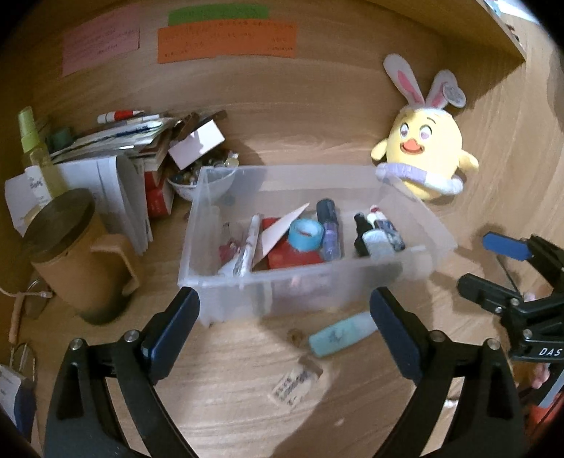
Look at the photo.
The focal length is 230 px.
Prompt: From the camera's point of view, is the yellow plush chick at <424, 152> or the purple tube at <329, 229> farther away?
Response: The yellow plush chick is more distant.

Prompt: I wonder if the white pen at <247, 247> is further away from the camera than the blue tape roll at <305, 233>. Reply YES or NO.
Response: NO.

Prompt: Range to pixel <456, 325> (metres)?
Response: Pixel <456, 325> sits about 0.187 metres away.

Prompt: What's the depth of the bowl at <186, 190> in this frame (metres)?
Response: 0.274 metres.

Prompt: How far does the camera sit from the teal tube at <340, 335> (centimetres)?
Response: Maybe 17.7 centimetres.

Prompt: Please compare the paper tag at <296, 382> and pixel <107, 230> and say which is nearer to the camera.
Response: That would be the paper tag at <296, 382>.

